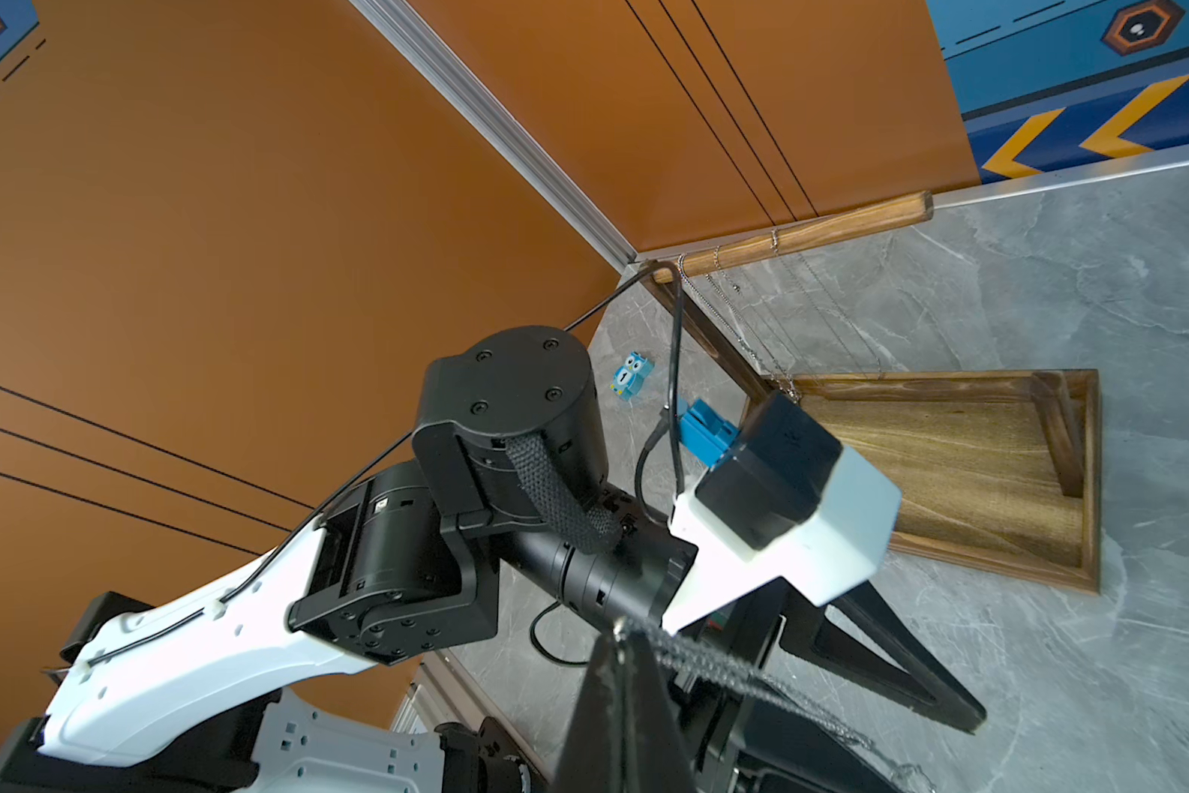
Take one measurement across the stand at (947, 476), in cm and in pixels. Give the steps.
Physical size ≈ 15.5 cm
Opposite edges: (946, 372), (949, 561)
Apparent size = √((949 − 946)² + (561 − 372)²) = 189 px
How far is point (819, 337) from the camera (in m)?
0.62
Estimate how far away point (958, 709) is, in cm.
20.6
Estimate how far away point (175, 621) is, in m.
0.27
